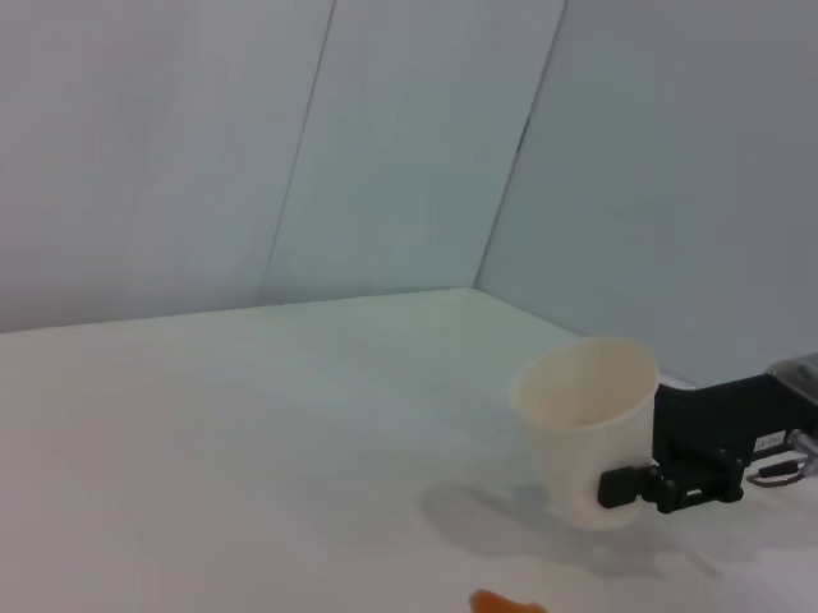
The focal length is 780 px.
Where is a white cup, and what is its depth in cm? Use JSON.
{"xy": [583, 399], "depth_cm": 42.2}
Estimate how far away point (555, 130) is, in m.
0.935
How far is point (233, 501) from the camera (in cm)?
37.8
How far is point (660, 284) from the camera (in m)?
0.888
